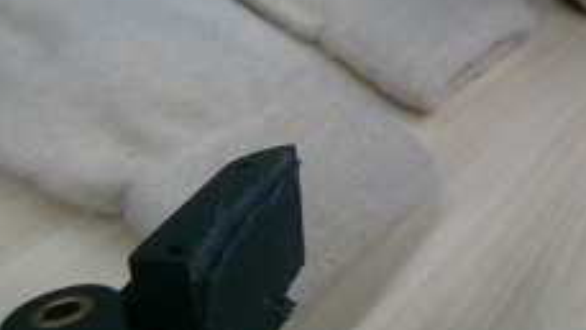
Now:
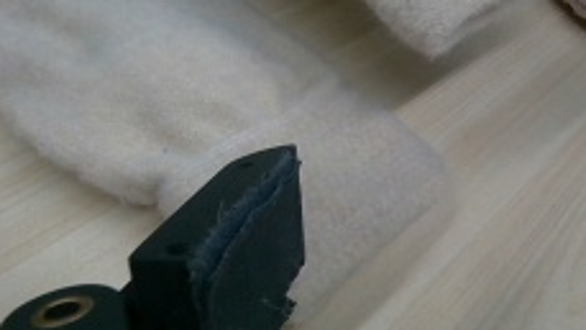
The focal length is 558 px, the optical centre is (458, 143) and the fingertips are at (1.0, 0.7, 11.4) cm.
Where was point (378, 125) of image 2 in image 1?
[361, 120]
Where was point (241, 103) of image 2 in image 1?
[213, 101]
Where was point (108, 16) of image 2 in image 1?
[67, 11]
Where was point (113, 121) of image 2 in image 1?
[74, 125]
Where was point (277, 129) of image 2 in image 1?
[253, 127]
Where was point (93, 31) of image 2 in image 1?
[51, 28]
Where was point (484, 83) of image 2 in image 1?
[473, 71]
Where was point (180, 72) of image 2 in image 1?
[145, 70]
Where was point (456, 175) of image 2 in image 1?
[446, 170]
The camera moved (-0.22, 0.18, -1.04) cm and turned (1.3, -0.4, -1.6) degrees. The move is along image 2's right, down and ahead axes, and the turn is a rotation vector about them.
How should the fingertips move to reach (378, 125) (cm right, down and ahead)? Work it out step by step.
Match in image 1: (361, 120)
Lens distortion: small
Corrected for the turn = (361, 120) rotated by (-1.3, 0.4, 1.6) degrees = (366, 130)
Parallax in x = 366 − 378 = -12 px
Pixels from centre = 366 − 458 = -92 px
Depth = (focal length × move right − pixels from centre × move ahead) / parallax = (558 × (-0.22) − (-92) × (-1.04)) / (-12) = (-122.76 − 95.68) / (-12) = -218.44 / (-12) = 18.2 cm
Right of the camera = (x − centre x) × depth / focal length = (378 − 458) × 18.2 / 558 = -2.6 cm
Down from the camera = (y − centre y) × depth / focal length = (125 − 143) × 18.2 / 558 = -0.6 cm
From the fingertips = (right, down, depth) − fingertips = (-2.6, -0.6, 18.2) − (1.0, 0.7, 11.4) = (-3.6, -1.3, 6.8) cm
Between the fingers? no
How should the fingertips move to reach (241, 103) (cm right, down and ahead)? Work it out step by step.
Match in image 1: (213, 101)
Lens distortion: small
Corrected for the turn = (213, 101) rotated by (-1.3, 0.4, 1.6) degrees = (219, 107)
Parallax in x = 219 − 241 = -22 px
Pixels from centre = 219 − 458 = -239 px
Depth = (focal length × move right − pixels from centre × move ahead) / parallax = (558 × (-0.22) − (-239) × (-1.04)) / (-22) = (-122.76 − 248.56) / (-22) = -371.32 / (-22) = 16.9 cm
Right of the camera = (x − centre x) × depth / focal length = (241 − 458) × 16.9 / 558 = -6.6 cm
Down from the camera = (y − centre y) × depth / focal length = (103 − 143) × 16.9 / 558 = -1.2 cm
From the fingertips = (right, down, depth) − fingertips = (-6.6, -1.2, 16.9) − (1.0, 0.7, 11.4) = (-7.6, -1.9, 5.5) cm
Between the fingers? no
